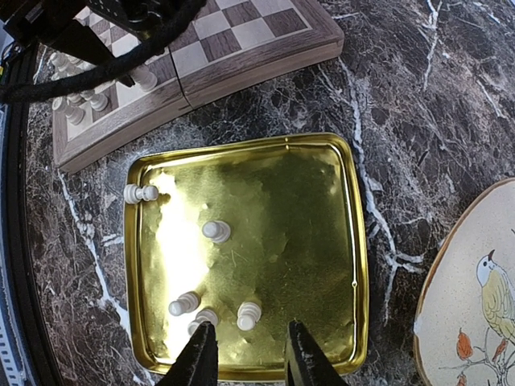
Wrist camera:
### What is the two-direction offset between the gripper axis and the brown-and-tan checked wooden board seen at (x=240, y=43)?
Left: 0.009 m / up: 0.111 m.

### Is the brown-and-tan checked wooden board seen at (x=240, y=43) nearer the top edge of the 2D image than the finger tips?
Yes.

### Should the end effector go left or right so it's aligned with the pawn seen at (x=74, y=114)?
Left.

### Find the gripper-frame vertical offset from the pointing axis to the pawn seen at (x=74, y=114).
Up: 0.062 m.

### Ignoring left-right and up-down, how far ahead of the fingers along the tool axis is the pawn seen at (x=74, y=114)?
0.159 m.

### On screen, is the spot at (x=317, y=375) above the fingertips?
No.

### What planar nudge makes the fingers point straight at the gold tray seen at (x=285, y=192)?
Right: 0.024 m / up: 0.003 m.

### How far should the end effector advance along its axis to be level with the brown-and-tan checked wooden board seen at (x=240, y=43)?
0.178 m.

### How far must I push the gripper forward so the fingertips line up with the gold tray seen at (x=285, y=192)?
0.117 m.

